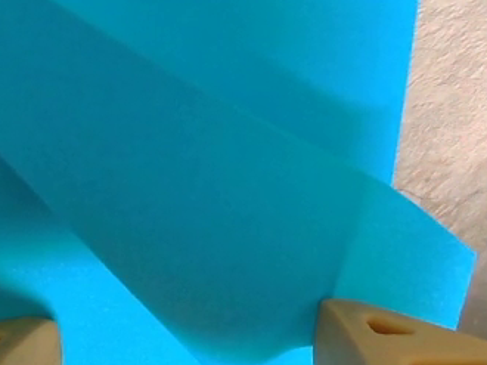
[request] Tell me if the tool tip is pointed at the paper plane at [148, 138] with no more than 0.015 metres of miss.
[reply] no
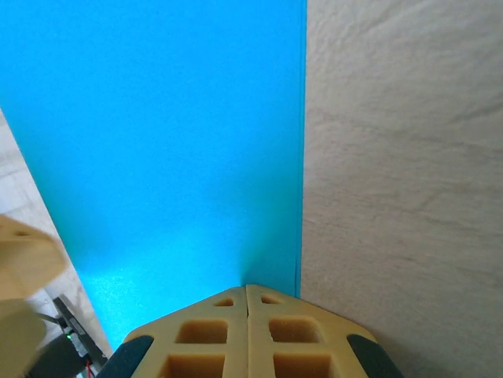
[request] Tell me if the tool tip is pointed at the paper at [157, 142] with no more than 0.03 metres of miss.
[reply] no
